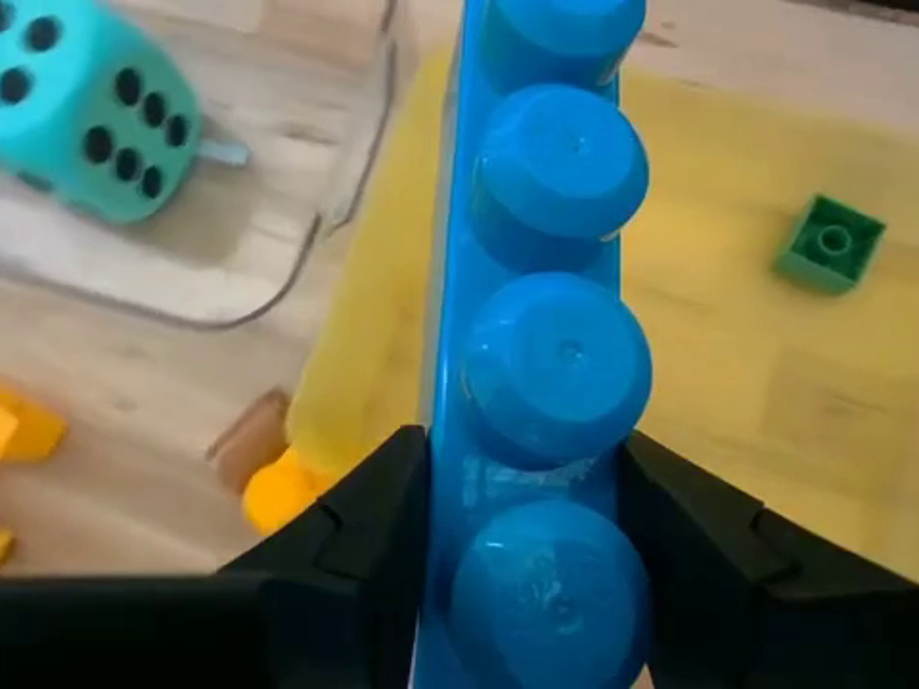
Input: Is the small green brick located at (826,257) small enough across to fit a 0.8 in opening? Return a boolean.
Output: false
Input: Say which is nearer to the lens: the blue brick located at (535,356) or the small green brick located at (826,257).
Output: the blue brick
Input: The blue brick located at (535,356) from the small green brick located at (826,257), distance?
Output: 242 mm
